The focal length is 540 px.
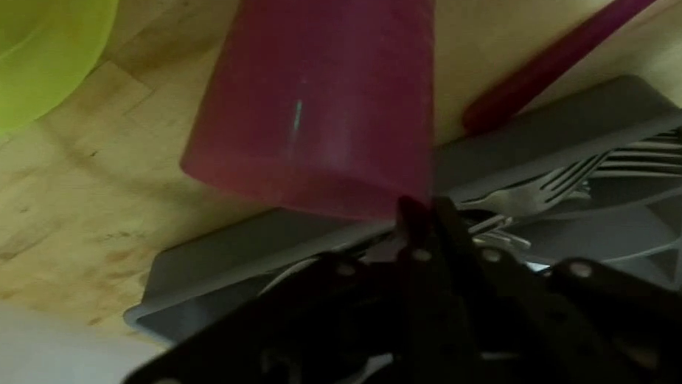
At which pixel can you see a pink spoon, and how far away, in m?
(593, 32), 0.238 m

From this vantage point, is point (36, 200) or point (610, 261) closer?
point (36, 200)

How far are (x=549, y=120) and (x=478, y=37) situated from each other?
6.0 centimetres

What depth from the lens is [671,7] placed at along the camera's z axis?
237mm

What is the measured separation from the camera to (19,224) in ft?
0.956

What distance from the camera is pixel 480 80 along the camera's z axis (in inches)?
10.04

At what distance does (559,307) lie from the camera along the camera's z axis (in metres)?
0.102

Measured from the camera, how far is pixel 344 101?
14.4cm

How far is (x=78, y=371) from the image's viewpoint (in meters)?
1.739

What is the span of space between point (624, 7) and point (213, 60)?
0.575 ft

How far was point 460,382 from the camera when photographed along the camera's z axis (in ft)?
0.263

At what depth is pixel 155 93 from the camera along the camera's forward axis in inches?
9.14

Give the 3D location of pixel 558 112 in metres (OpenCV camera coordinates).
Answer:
(0.106, -0.039, 0.266)

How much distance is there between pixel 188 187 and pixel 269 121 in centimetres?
15.8

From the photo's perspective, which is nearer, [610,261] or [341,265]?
[341,265]

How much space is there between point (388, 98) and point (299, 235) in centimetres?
14.7

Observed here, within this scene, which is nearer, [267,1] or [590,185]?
[267,1]

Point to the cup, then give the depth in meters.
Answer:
(327, 62), 0.146 meters

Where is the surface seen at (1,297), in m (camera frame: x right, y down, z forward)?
(-0.220, 0.068, 0.347)
